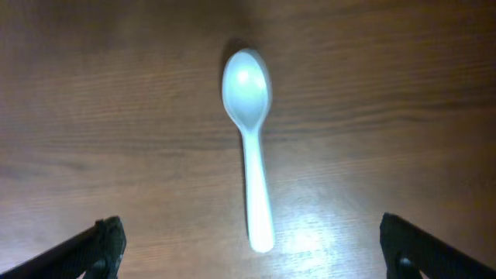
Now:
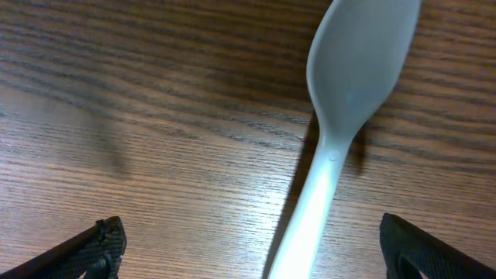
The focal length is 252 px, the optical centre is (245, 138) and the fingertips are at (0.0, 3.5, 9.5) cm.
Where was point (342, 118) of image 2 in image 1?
[250, 123]
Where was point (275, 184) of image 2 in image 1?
[234, 168]
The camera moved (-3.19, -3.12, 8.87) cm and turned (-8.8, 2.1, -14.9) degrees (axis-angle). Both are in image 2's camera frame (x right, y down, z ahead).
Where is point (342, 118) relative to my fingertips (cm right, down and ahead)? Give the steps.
Match in image 1: (250, 123)
Lens distortion: small
Corrected for the turn = (250, 123) rotated by (8.8, -2.1, 14.9) degrees = (250, 85)
Shift in x = 250 - 342 = -92 px
Pixels from centre = 250 - 245 = 5 px
Depth = (focal length × move right - pixels from centre × move ahead) / shift = (252 × (-3.19) - 5 × 8.87) / (-92) = (-803.88 - 44.35) / (-92) = -848.23 / (-92) = 9.2 cm
Right of the camera = (x - centre x) × depth / focal length = (342 - 245) × 9.2 / 252 = 3.5 cm
Down from the camera = (y - centre y) × depth / focal length = (118 - 138) × 9.2 / 252 = -0.7 cm
Offset = (right, down, depth) - fingertips = (3.5, -0.7, 9.2) - (0.0, 3.5, 9.5) = (3.5, -4.2, -0.3) cm
Between the fingers? no
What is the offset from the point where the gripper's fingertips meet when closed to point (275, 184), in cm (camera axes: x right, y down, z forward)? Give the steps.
Match in image 1: (234, 168)
Lens distortion: small
Corrected for the turn = (234, 168) rotated by (8.8, -2.1, 14.9) degrees = (223, 125)
Shift in y = 125 - 184 = -59 px
Pixels from centre = 125 - 138 = -13 px
Depth = (focal length × move down - pixels from centre × move ahead) / shift = (252 × (-3.12) - (-13) × 8.87) / (-59) = (-786.24 - (-115.31)) / (-59) = -670.93 / (-59) = 11.4 cm
Right of the camera = (x - centre x) × depth / focal length = (275 - 245) × 11.4 / 252 = 1.4 cm
Down from the camera = (y - centre y) × depth / focal length = (184 - 138) × 11.4 / 252 = 2.1 cm
Offset = (right, down, depth) - fingertips = (1.4, 2.1, 11.4) - (0.0, 3.5, 9.5) = (1.4, -1.4, 1.9) cm
Between the fingers? no
